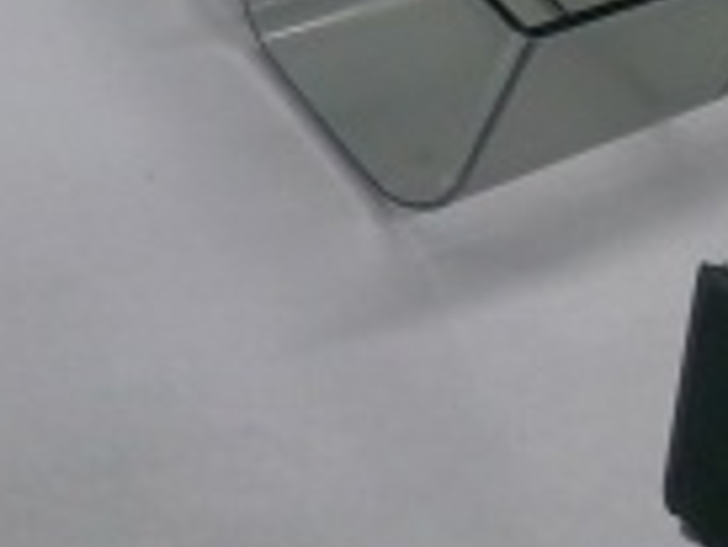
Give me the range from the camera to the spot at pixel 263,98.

around 19.7 cm

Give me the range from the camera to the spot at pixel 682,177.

around 21.0 cm

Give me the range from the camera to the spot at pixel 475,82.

around 15.8 cm

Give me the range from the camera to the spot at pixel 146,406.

around 15.4 cm

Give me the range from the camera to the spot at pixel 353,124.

around 18.6 cm

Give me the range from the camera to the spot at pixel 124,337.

around 16.0 cm

